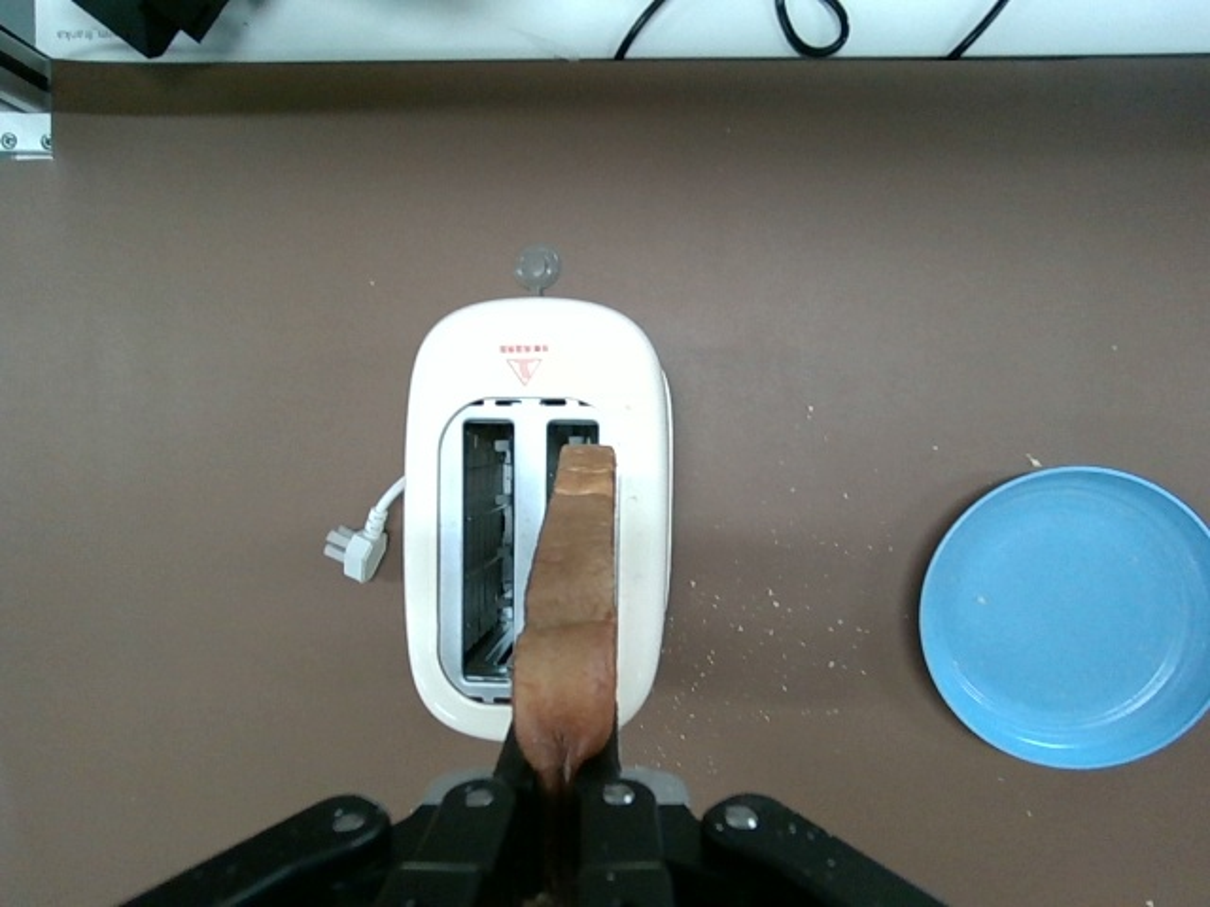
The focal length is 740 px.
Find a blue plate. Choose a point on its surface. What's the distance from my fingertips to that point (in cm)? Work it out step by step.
Where the fingertips would meet: at (565, 739), depth ≈ 16.4 cm
Blue plate: at (1065, 603), depth ≈ 48.9 cm
Ahead = object depth - fingertip depth = 48.9 - 16.4 = 32.5 cm
Right of the fingertips ≈ 31.6 cm
Down from the fingertips ≈ 3.3 cm
Distance = √(ahead² + right² + down²) = √(32.5² + 31.6² + 3.3²) = 45.4 cm
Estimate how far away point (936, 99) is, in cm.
49.1
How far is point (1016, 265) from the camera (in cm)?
49.1
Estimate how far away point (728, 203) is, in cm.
50.3
